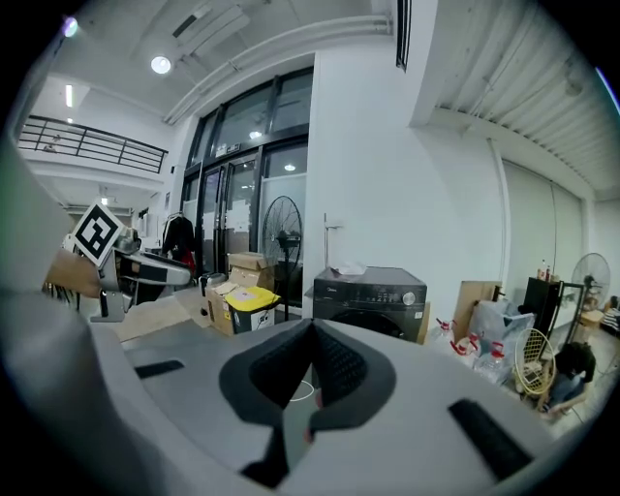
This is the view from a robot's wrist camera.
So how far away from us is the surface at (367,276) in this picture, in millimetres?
Around 831 mm.
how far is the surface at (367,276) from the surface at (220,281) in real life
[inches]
Looks like 68.0 in.
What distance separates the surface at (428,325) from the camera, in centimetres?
121.6 cm from the camera.
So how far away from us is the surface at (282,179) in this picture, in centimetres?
Depth: 205.9 cm.
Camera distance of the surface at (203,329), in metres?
Approximately 1.315 m.
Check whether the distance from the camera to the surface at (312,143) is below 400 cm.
Yes.
